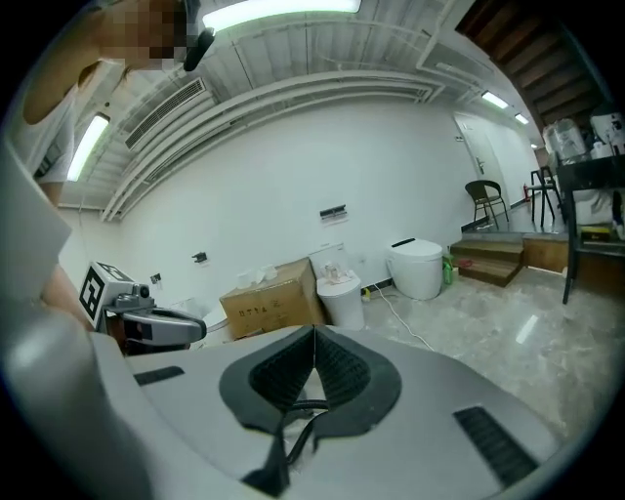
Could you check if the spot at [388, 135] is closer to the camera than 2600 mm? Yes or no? Yes.
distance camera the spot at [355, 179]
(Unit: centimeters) 158 cm.
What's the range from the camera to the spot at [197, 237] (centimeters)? 166 cm.
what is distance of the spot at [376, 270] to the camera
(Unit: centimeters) 167 cm.
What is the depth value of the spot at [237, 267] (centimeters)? 168 cm.
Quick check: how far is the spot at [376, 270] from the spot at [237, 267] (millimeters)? 1678 mm.
